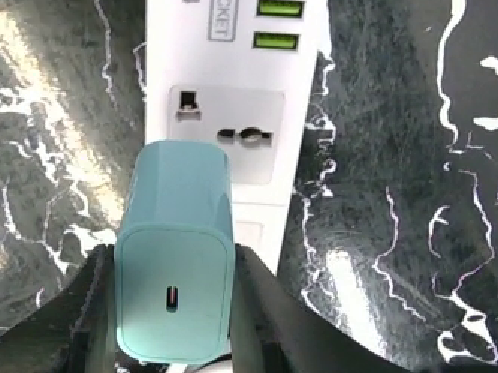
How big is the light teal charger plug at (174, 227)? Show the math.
Physical size ≈ 5.6 cm
Edges: (174, 141), (174, 361)
Apparent size = 361 - 141 = 220 px
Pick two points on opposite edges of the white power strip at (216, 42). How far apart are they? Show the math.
Physical size ≈ 4.8 cm
Edges: (147, 31), (315, 60)
Apparent size = sqrt((315 - 147)^2 + (60 - 31)^2) = 170 px
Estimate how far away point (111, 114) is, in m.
0.214
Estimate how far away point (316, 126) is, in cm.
21.4
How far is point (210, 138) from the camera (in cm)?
18.4
